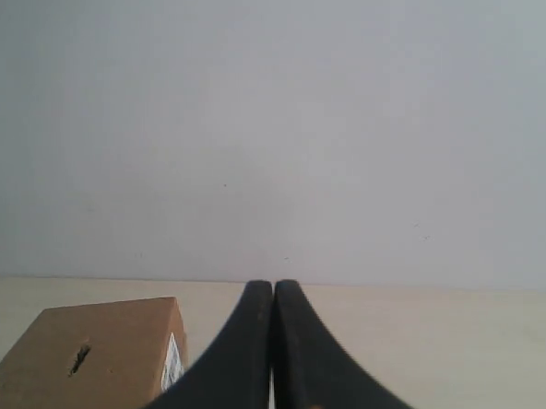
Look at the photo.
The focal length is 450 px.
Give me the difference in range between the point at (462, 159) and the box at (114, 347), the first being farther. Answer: By about 24.2 centimetres.
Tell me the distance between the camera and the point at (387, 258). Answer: 69.9 centimetres or so.
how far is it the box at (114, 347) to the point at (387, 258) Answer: approx 43.7 centimetres
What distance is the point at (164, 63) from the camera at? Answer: It's 65.5 centimetres away.
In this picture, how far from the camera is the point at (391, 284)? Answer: 71.1 centimetres from the camera.
